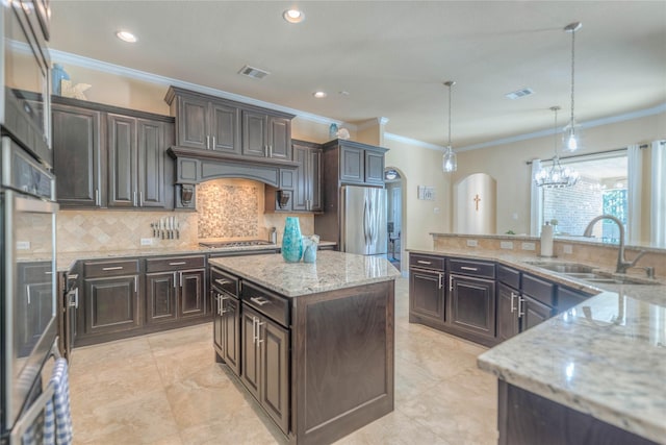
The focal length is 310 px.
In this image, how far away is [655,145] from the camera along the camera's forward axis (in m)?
4.61

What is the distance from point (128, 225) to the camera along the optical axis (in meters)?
3.66

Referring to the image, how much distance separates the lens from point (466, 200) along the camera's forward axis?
7898mm

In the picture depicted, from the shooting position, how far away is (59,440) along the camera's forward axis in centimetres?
102

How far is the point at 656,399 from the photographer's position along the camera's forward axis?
1.94 feet

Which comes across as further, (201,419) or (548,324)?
(201,419)

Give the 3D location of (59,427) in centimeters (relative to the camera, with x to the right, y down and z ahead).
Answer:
(-89, 67, 102)

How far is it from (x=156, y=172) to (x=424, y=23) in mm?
3154

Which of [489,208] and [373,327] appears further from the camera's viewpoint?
[489,208]

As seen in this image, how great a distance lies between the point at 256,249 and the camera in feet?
13.1

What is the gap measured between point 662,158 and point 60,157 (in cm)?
760

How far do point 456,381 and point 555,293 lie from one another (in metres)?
0.98

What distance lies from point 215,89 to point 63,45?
1501 millimetres

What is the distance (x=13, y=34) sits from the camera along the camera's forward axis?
794 millimetres

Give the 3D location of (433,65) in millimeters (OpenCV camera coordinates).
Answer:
(1110, -1736, 3465)

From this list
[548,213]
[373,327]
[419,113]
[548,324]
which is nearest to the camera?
[548,324]

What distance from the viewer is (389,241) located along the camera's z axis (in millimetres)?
9867

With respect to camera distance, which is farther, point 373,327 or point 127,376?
point 127,376

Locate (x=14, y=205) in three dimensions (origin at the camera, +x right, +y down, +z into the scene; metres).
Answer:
(-0.79, -0.04, 0.78)

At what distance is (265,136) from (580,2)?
3.37 metres

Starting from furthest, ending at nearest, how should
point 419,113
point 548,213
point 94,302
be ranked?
1. point 548,213
2. point 419,113
3. point 94,302

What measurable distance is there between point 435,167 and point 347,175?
3295 millimetres

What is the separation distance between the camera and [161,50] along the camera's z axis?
3133 millimetres
